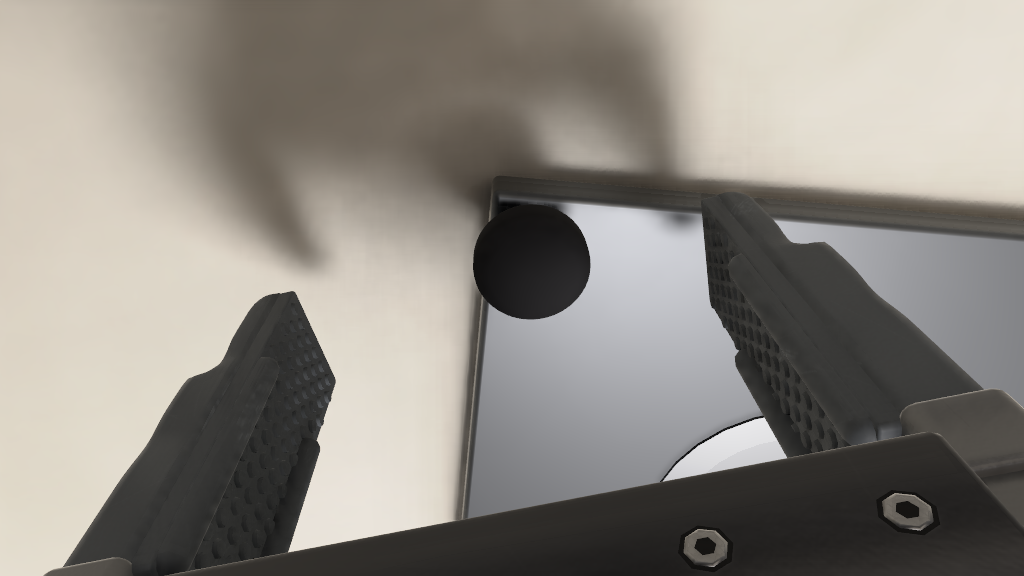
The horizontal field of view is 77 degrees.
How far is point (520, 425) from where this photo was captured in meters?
0.206

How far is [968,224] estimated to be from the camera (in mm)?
181

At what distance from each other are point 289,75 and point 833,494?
154 mm

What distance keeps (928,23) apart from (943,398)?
5.09 inches

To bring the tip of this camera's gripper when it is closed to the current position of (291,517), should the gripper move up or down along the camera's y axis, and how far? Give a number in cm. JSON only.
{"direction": "down", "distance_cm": 4.1}

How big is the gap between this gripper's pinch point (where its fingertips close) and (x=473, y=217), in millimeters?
40

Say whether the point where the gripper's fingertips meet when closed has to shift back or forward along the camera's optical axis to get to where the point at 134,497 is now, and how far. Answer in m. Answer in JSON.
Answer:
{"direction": "back", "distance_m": 0.056}

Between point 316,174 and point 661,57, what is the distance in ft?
0.319

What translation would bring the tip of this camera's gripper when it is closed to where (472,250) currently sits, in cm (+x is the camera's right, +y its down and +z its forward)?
(-1.0, -1.3, 3.7)

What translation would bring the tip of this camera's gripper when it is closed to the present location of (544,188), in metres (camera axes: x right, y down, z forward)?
(0.010, -0.028, 0.018)

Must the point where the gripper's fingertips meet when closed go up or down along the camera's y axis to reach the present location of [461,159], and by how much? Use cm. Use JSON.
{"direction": "up", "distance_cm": 3.7}

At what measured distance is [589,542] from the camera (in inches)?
2.41

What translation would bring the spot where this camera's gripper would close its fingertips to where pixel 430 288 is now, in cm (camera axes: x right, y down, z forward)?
(-2.3, -0.2, 4.3)

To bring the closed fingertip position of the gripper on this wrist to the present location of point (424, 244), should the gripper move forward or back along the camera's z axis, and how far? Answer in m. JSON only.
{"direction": "forward", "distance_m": 0.035}

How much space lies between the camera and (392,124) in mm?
171

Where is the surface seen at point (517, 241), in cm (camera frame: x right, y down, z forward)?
(0.1, -1.1, 14.5)

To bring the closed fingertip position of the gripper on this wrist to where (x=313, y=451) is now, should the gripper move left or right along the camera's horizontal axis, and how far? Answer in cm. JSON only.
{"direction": "left", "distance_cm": 4.1}

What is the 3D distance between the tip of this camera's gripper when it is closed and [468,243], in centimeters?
4.0

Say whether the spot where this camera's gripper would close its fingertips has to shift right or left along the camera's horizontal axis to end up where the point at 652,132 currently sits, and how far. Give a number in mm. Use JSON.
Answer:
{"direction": "right", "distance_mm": 40}

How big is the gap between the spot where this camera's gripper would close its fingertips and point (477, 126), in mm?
49
